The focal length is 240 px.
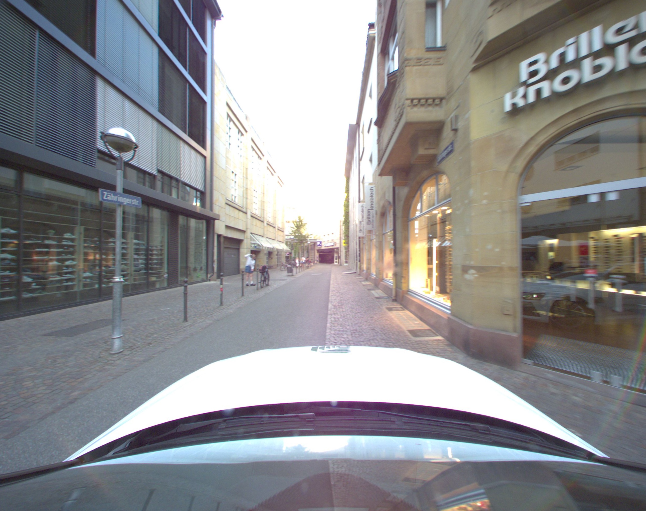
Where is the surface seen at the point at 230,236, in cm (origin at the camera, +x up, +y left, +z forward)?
(134, 756, 1889)

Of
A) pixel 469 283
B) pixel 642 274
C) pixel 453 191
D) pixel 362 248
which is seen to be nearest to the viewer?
pixel 642 274

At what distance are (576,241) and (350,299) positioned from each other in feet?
25.0

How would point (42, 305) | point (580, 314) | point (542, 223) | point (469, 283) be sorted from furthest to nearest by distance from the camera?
point (542, 223), point (42, 305), point (580, 314), point (469, 283)

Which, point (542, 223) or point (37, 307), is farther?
point (542, 223)

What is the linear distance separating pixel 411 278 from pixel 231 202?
52.3 feet

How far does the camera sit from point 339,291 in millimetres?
10747

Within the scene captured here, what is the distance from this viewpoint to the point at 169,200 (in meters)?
10.5

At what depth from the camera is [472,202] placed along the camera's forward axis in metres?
3.58

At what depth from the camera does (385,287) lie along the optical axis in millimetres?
9832

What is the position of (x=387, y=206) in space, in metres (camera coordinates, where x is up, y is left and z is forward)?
(2.00, -2.56, 10.38)

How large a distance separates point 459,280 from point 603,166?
3.53 metres

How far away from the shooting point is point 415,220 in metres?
7.44

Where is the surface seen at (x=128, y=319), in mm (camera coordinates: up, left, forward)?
(-1618, 4972, 6044)

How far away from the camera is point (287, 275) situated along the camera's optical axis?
70.2 feet

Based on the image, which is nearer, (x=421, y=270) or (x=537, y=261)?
(x=421, y=270)

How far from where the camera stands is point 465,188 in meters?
3.73

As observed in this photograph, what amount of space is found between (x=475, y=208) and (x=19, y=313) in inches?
411

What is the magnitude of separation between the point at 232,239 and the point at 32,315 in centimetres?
1416

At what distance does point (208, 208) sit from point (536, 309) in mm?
16018

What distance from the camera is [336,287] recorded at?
11.9 metres

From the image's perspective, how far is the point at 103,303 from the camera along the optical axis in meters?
7.99

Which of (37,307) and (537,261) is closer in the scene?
(37,307)
